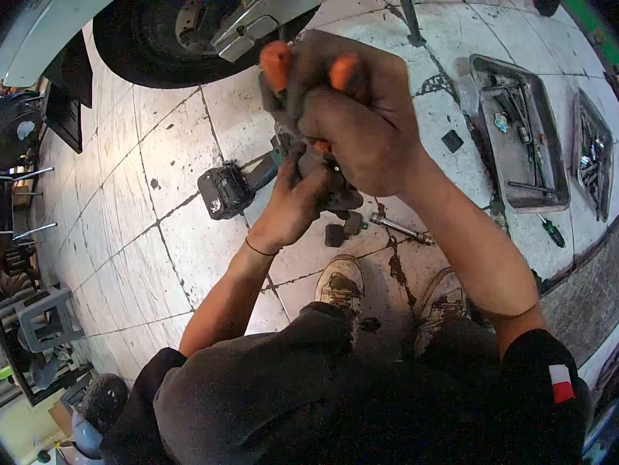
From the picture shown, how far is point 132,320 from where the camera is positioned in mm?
732

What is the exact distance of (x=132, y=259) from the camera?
0.675 metres

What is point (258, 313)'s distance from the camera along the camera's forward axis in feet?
1.940

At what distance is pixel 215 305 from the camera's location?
27.4 cm

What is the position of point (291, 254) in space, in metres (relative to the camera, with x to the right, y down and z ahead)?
(-0.041, 0.051, 0.551)

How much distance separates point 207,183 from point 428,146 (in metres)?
0.498

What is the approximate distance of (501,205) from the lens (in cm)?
43.2

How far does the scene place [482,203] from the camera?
0.449m

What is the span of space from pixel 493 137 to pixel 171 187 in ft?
2.714

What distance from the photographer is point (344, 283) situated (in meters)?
0.479

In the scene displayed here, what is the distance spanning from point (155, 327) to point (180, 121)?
28.46 inches

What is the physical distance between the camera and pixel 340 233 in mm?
522

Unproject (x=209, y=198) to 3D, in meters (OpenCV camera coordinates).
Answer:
(-0.222, -0.077, 0.493)

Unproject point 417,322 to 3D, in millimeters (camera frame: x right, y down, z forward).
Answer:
(262, 214, 503)

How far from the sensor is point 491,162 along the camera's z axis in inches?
16.79

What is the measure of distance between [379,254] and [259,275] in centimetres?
31.6
